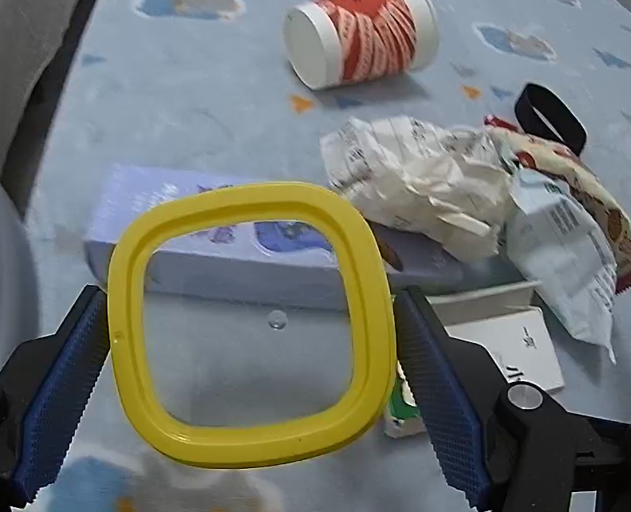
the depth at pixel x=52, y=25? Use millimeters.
roughly 733 mm

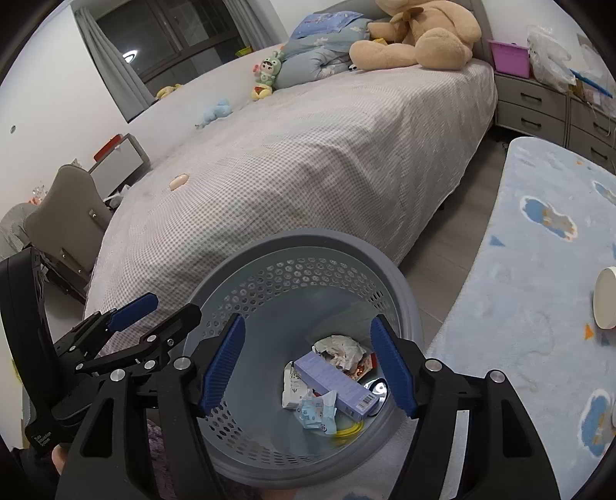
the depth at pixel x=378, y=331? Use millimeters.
roughly 108 mm

